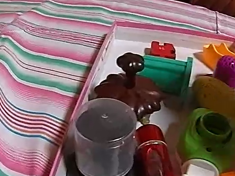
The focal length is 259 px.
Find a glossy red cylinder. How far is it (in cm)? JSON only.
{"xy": [154, 169], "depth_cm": 18.6}
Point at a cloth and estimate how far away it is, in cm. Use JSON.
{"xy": [32, 79], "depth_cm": 30.7}
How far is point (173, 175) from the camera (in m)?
0.185
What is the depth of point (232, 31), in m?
0.421
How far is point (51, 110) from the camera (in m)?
0.265
